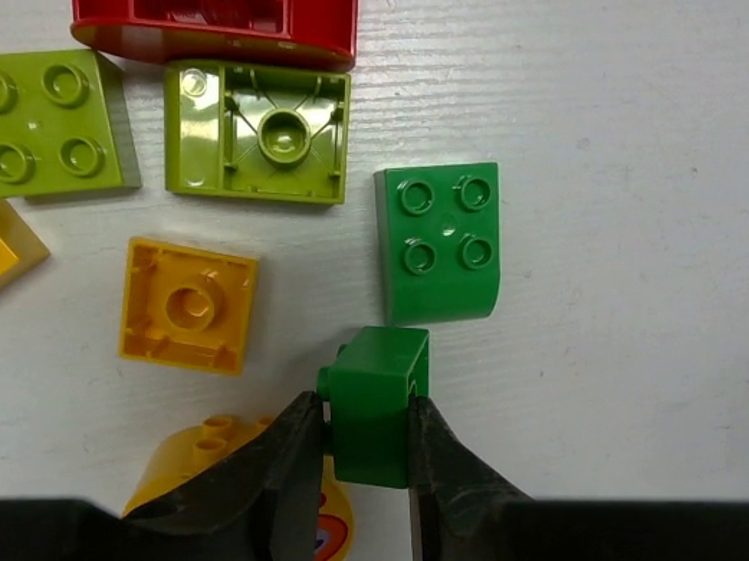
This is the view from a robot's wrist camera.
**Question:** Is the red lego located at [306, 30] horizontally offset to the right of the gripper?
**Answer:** no

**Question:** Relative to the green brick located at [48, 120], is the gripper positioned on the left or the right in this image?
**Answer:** right

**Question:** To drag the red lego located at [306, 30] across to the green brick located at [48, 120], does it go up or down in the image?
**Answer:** down

